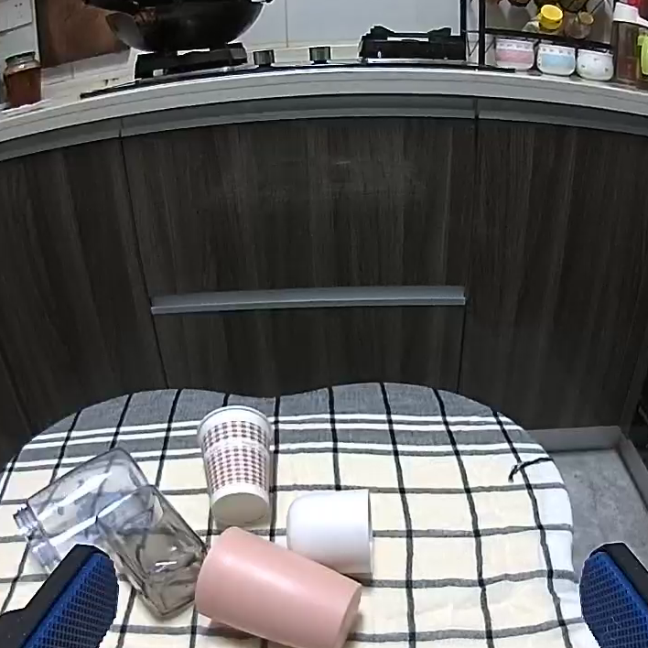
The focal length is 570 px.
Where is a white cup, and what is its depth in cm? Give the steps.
Position in the image: (331, 530)
Endpoints: (286, 533), (372, 533)
Size in the image = 372 - 286 = 86 px
True size ≈ 6.6 cm
Depth = focal length × true size / size in the image = 570 × 6.6 / 86 = 43.7 cm
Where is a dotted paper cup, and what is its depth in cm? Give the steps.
Position in the image: (235, 436)
Endpoints: (205, 471), (271, 460)
Size in the image = √((271 - 205)² + (471 - 460)²) = 67 px
True size ≈ 6.0 cm
Depth = focal length × true size / size in the image = 570 × 6.0 / 67 = 51.0 cm
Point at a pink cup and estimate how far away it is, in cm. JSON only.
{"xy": [260, 588], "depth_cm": 37.0}
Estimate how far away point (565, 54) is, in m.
0.99
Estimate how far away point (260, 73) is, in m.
0.78
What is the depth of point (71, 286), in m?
1.00
